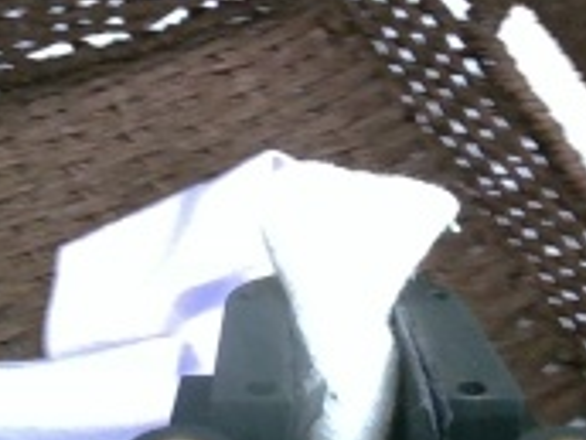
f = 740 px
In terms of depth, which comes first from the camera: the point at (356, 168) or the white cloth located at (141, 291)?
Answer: The white cloth located at (141, 291) sits closer.
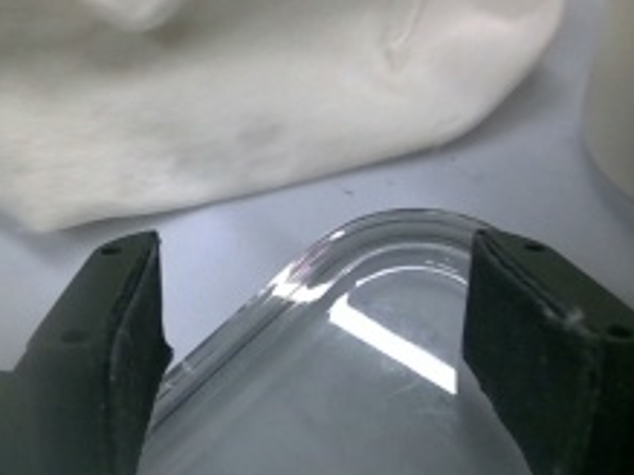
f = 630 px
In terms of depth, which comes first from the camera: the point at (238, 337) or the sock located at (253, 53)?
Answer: The point at (238, 337) sits closer.
